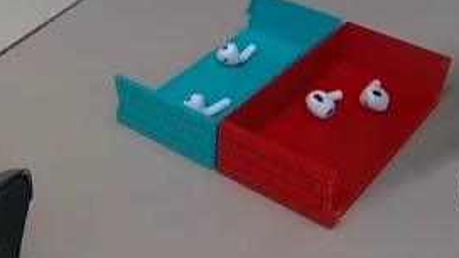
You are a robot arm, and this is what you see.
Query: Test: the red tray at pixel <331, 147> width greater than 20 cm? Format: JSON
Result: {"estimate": false}
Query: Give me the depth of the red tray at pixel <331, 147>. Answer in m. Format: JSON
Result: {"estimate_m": 0.372}
